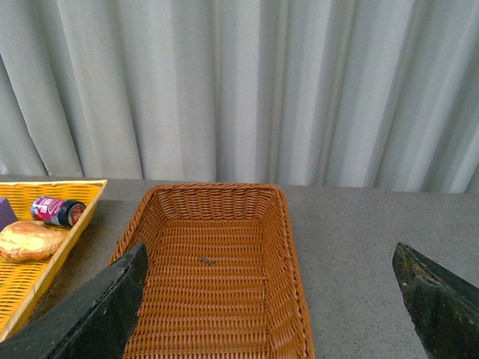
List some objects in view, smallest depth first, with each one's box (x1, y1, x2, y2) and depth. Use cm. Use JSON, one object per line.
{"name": "yellow plastic basket", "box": [0, 180, 107, 341], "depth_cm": 41.9}
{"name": "brown wicker basket", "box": [112, 183, 314, 359], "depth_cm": 42.2}
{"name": "purple box", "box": [0, 197, 18, 231], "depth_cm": 49.5}
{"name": "dark red can", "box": [31, 196, 86, 227], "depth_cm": 50.5}
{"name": "white curtain", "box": [0, 0, 479, 193], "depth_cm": 57.2}

